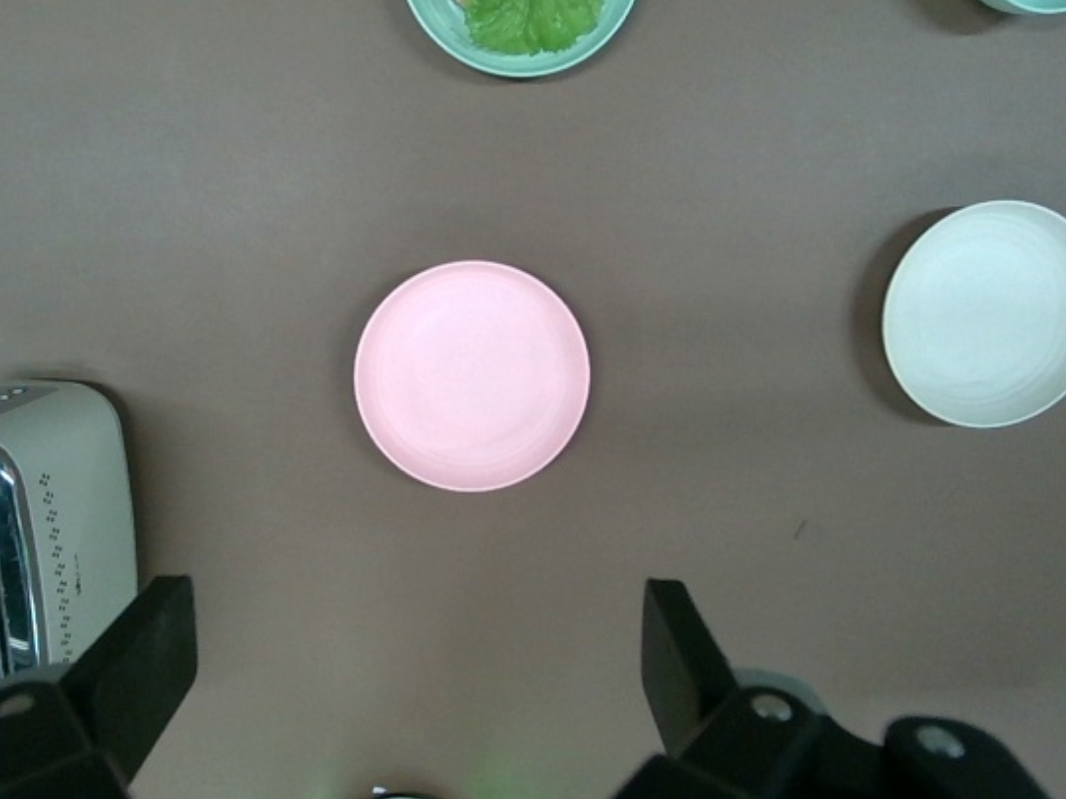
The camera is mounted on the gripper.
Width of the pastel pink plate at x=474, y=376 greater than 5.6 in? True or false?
True
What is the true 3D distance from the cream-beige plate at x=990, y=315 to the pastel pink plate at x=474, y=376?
18.0 in
